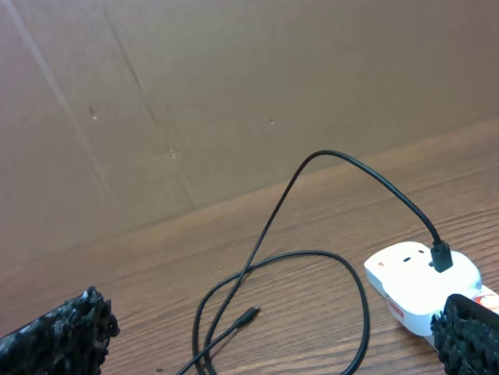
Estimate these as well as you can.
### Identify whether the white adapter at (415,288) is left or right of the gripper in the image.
right

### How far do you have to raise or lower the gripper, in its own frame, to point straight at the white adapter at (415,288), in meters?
0.109 down

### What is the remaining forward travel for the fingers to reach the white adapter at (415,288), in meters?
0.134

